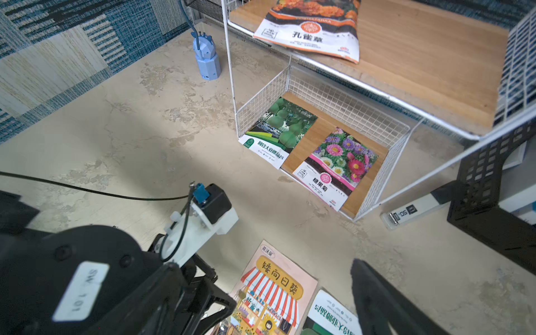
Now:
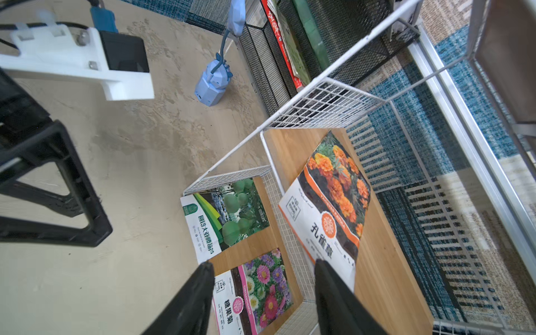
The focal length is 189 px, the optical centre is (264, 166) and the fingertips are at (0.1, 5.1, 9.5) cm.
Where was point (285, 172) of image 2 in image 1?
[255, 23]
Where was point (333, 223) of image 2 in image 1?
[316, 24]
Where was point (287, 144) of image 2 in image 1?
[250, 10]
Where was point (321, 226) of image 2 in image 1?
[302, 31]
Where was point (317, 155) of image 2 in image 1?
[281, 0]
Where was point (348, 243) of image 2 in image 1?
[339, 28]
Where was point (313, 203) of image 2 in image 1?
[288, 24]
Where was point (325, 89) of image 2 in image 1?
out of view
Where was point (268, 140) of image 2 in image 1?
[234, 20]
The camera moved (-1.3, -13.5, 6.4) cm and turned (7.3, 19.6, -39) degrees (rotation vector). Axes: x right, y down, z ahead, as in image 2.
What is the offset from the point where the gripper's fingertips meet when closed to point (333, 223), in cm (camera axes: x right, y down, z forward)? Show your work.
In image 1: (316, 24)
Lens distortion: small, but non-square pixels can throw off triangulation
Depth ≈ 19.3 cm
Right of the camera ≈ 7.0 cm
Down from the camera ≈ 5.5 cm
From the fingertips = (right, down, depth) - fingertips = (7.0, 5.5, 19.3) - (0.1, 5.1, 9.5) = (6.9, 0.4, 9.8) cm
Would the fingertips close on that exact spot? no
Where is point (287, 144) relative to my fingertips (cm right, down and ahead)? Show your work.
In image 1: (250, 10)
Lens distortion: small
With the camera's turn undone = (250, 10) rotated by (-7.3, -19.6, 39) degrees = (279, 50)
Shift in y = 50 - 144 = -94 px
Pixels from centre = 50 - 166 = -116 px
Depth = (focal length · move down - pixels from centre · move ahead) / shift = (189 · (-13.5) - (-116) · 6.4) / (-94) = (-2551.5 - (-742.4)) / (-94) = -1809.1 / (-94) = 19.2 cm
Right of the camera ≈ 2.4 cm
Down from the camera ≈ -2.1 cm
From the fingertips = (right, down, depth) - fingertips = (2.4, -2.1, 19.2) - (0.1, 5.1, 9.5) = (2.3, -7.2, 9.7) cm
Would the fingertips close on that exact spot? no
